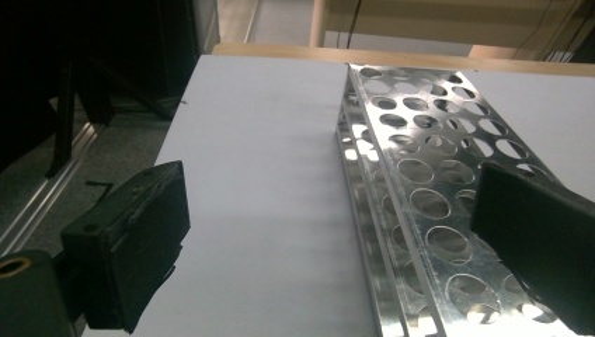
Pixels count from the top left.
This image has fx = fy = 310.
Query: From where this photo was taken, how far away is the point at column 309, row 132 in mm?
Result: ~308 millimetres
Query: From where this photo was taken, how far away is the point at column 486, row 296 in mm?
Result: ~117 millimetres
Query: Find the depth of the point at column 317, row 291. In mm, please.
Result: ~188 millimetres
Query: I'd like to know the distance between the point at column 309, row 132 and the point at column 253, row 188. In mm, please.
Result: ~94 millimetres
